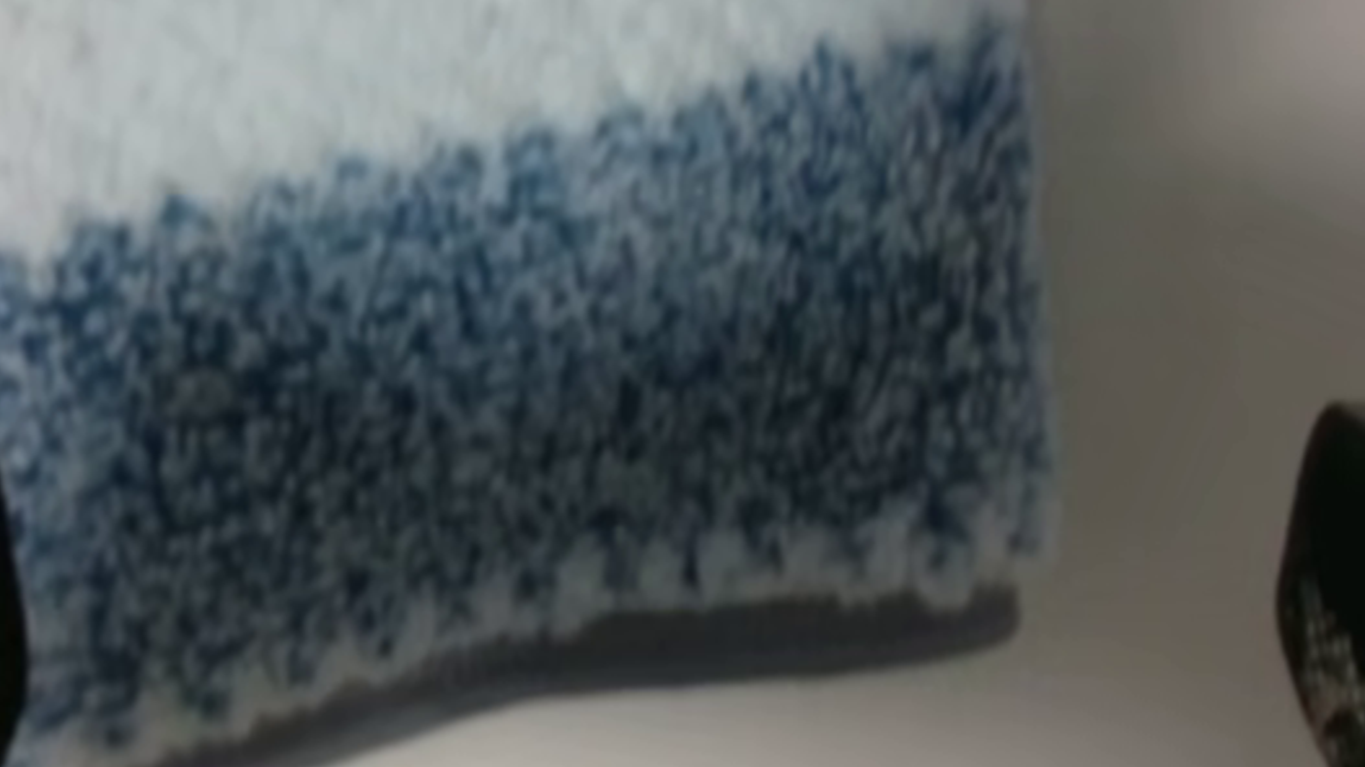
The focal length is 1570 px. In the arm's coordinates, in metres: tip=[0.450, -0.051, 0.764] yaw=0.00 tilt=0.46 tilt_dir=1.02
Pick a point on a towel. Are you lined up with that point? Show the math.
Towel: at (392, 76)
Going straight down, the gripper lands at: (535, 455)
Gap right in the picture ~ -0.014 m
Gap up in the picture ~ 0.039 m
Picture right, in the arm's axes = (cos(yaw), sin(yaw)) = (cos(0.00), sin(0.00)) = (1.000, 0.000)
Picture up, in the arm's axes = (-sin(yaw), cos(yaw)) = (0.000, 1.000)
Move = gap right * picture right + gap up * picture up = -0.014 * (1.000, 0.000) + 0.039 * (0.000, 1.000) = (-0.014, 0.039) m
Target = tip + move = (0.450, -0.051) + (-0.014, 0.039) = (0.436, -0.012) m
Length of the move = sqrt((-0.014)**2 + 0.039**2) = 0.041 m
Lined up (within 0.02 m)? 0.041 >= 0.02, so no
